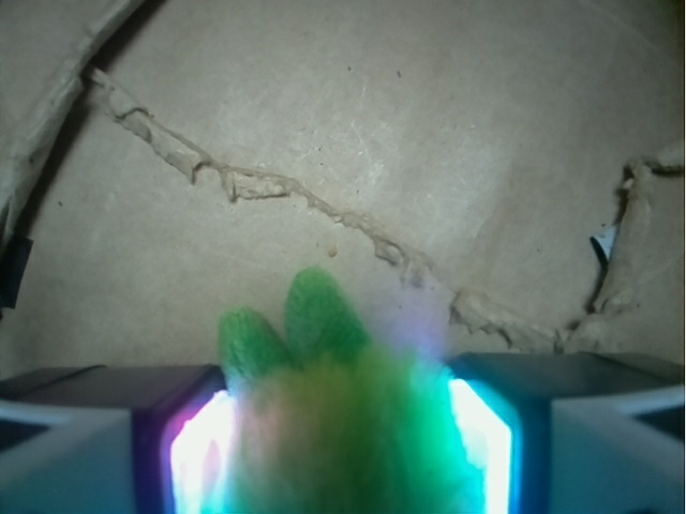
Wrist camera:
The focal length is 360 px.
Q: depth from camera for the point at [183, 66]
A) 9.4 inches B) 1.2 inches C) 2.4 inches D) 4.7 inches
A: C
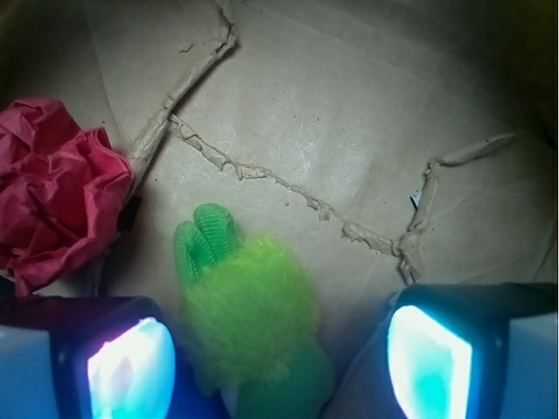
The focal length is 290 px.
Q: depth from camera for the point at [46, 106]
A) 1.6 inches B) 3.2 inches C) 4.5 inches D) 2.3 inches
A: B
